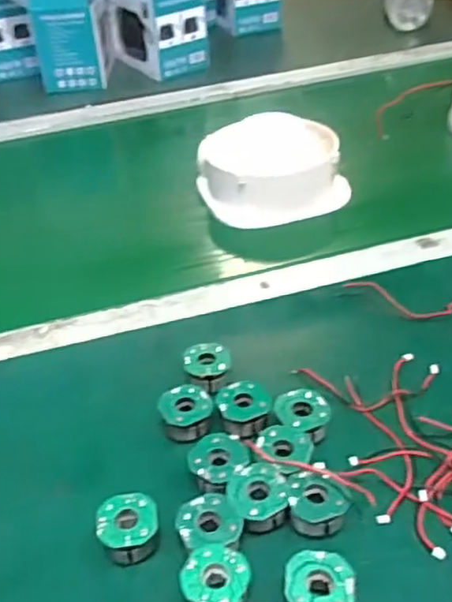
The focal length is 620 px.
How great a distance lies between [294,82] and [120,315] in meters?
0.524

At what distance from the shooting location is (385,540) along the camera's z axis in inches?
12.64

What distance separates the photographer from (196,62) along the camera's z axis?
0.921 m

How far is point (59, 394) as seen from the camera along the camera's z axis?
0.419 m

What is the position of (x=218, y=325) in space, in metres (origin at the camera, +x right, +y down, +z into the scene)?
(-0.006, 0.019, 0.468)

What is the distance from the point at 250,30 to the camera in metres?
1.052

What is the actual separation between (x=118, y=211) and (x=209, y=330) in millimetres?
745

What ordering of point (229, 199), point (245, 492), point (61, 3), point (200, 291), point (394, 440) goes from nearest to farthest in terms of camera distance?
point (245, 492)
point (394, 440)
point (200, 291)
point (229, 199)
point (61, 3)

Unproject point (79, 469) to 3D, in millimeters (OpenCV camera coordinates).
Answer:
(-88, 101, 368)

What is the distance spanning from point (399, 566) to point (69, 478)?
0.617 feet

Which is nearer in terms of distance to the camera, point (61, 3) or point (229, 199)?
point (229, 199)

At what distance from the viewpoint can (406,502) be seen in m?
0.335

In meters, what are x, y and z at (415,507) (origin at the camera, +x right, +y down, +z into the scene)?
(0.101, 0.110, 0.334)

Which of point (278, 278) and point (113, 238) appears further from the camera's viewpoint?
point (113, 238)

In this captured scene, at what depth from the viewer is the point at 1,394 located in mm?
419

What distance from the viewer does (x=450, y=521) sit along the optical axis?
0.326m

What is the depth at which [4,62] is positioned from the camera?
0.936 m

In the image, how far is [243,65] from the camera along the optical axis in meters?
1.081

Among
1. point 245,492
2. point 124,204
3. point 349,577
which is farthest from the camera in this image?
point 124,204

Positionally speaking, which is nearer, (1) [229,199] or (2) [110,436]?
(2) [110,436]

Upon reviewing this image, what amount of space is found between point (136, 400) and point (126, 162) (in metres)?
0.751

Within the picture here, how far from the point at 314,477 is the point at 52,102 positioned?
0.822 meters

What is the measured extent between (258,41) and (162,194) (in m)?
0.302
